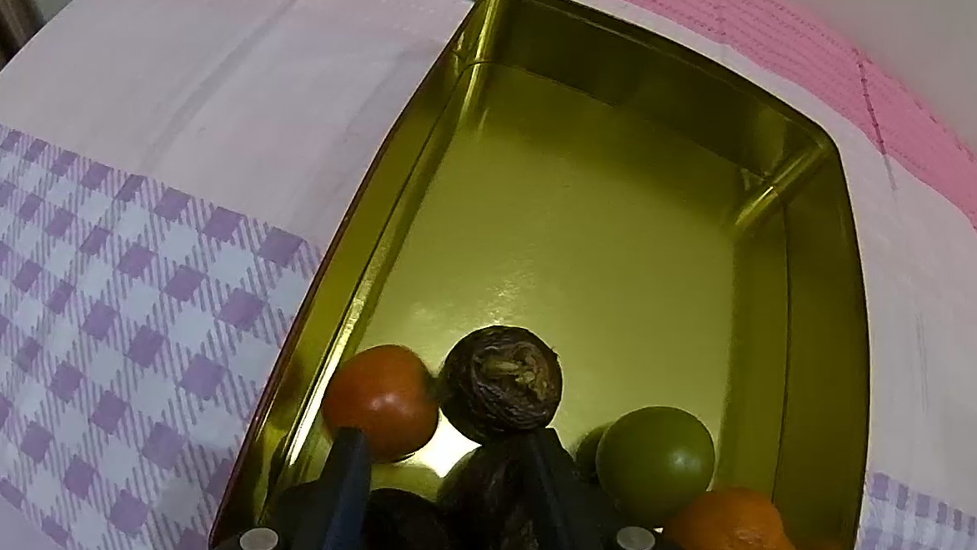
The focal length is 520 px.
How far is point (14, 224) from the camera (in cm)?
16.8
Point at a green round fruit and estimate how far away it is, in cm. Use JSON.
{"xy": [658, 462], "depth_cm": 13.4}
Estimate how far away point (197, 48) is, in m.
0.215
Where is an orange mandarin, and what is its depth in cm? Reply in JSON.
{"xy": [730, 527], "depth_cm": 10.8}
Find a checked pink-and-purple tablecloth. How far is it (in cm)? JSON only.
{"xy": [59, 276], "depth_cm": 16.2}
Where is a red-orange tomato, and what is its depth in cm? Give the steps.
Pixel: (381, 401)
Opposite edges: (339, 369), (433, 433)
Size in the image = √((433 − 339)² + (433 − 369)²) = 114 px
Real size ≈ 3.2 cm
Depth = focal length × real size ÷ size in the image = 520 × 3.2 ÷ 114 = 14.6 cm
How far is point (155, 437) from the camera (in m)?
0.146
